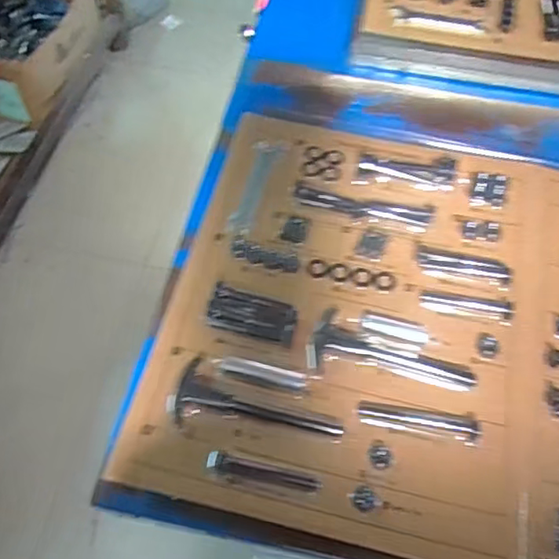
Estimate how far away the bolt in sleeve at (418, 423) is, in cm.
44.5
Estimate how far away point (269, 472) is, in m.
0.417
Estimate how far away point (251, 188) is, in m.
0.565
